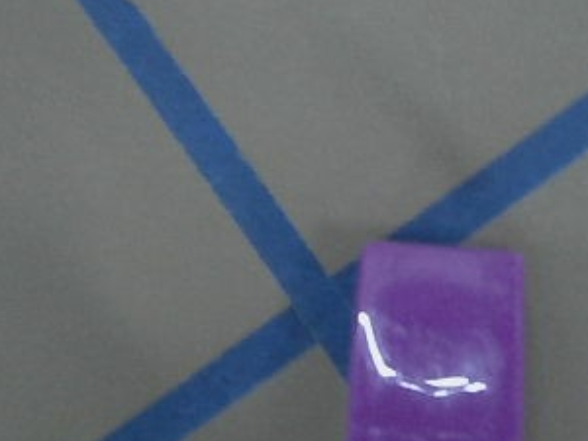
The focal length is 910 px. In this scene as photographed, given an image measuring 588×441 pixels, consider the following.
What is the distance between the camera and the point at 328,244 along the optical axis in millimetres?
194

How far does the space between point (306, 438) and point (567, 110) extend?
0.087 m

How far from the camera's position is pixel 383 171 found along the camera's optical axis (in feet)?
0.628

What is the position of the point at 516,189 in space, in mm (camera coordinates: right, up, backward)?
(46, 6, -186)

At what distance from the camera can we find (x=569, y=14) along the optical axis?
0.603 feet

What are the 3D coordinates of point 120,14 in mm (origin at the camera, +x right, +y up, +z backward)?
(-38, 45, -201)

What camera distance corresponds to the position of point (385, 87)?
0.191 meters

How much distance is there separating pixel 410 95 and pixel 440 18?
0.68 inches

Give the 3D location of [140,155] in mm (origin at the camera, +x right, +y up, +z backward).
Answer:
(-33, 14, -201)

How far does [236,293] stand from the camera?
198mm

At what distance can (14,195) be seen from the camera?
0.676ft

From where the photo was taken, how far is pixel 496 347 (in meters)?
0.160

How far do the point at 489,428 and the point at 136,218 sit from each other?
0.089 m

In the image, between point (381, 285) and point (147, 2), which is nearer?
point (381, 285)

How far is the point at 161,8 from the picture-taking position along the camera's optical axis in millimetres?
200

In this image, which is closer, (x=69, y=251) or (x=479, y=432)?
(x=479, y=432)

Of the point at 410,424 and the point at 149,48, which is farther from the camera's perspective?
the point at 149,48

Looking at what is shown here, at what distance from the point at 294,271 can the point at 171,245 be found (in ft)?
0.090

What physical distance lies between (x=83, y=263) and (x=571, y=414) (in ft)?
0.354

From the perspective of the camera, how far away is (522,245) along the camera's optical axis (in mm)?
186
